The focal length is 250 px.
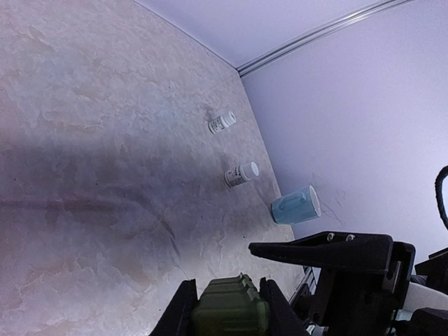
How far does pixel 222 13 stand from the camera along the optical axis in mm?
569

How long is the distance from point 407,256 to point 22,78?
14.25 inches

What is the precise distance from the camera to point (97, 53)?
291 millimetres

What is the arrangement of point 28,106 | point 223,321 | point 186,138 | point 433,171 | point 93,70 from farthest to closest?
point 433,171, point 186,138, point 93,70, point 28,106, point 223,321

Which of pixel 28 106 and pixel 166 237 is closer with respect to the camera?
pixel 28 106

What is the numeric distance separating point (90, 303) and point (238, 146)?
0.47m

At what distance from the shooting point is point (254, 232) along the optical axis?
19.54 inches

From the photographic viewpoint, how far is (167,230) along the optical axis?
302 mm

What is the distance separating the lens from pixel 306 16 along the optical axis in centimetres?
65.0

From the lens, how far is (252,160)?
630 millimetres

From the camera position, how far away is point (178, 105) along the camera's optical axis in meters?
0.42

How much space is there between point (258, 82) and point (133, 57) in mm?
586

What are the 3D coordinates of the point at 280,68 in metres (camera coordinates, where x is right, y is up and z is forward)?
(0.198, 0.354, 0.818)

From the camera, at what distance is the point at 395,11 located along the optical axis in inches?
23.44

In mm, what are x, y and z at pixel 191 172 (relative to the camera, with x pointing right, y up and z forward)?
(-53, -6, 391)

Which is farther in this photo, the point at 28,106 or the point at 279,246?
the point at 28,106

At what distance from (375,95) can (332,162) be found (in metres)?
0.26
